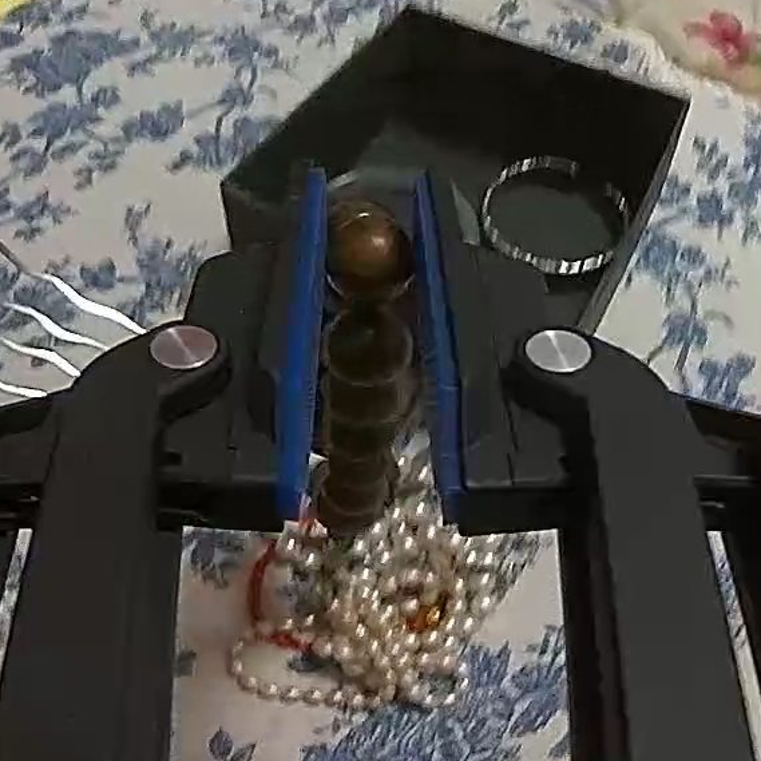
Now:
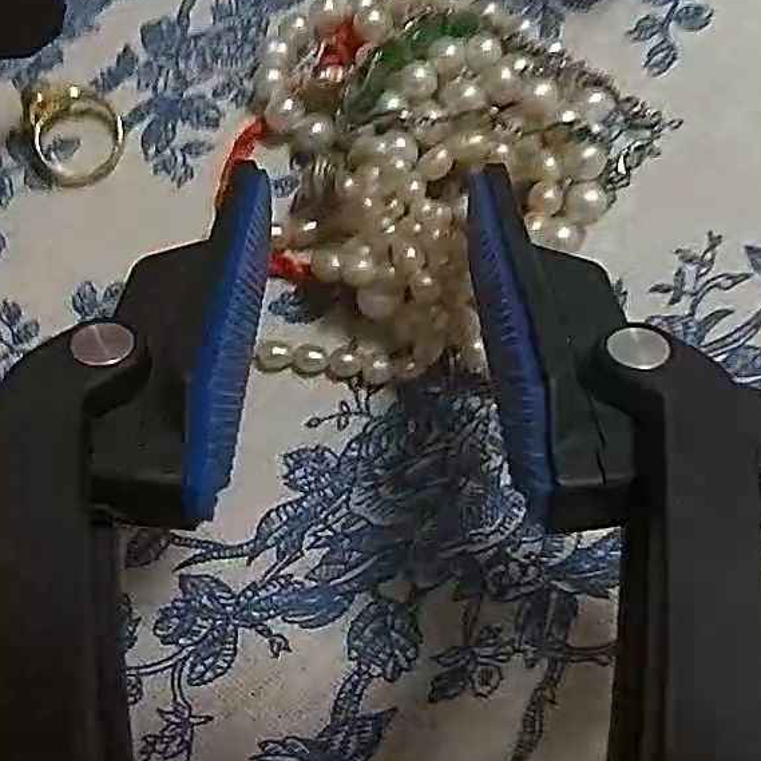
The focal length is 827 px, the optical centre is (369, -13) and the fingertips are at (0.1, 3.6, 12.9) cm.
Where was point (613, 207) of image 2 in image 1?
[501, 604]
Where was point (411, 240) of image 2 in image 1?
[374, 637]
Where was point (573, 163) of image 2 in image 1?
[474, 586]
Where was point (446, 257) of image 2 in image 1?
[396, 643]
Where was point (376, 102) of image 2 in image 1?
[348, 548]
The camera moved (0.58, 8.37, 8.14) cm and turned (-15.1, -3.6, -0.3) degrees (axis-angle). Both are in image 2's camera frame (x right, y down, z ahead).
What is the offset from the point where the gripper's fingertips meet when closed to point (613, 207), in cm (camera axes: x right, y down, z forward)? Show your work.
Same point in image 1: (501, 604)
Lens distortion: too large to triangulate
Estimated depth ≈ 14.8 cm
Right of the camera ≈ 4.6 cm
Down from the camera ≈ 4.2 cm
From the fingertips = (right, down, depth) − fingertips = (4.6, 4.2, 14.8) − (0.1, 3.6, 12.9) = (4.5, 0.6, 1.9) cm
Between the fingers? no
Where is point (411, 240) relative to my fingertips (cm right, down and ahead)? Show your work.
Same point in image 1: (374, 637)
Lens distortion: too large to triangulate
Estimated depth ≈ 12.8 cm
Right of the camera ≈ 0.7 cm
Down from the camera ≈ 4.1 cm
From the fingertips = (right, down, depth) − fingertips = (0.7, 4.1, 12.8) − (0.1, 3.6, 12.9) = (0.6, 0.5, -0.1) cm
Between the fingers? yes
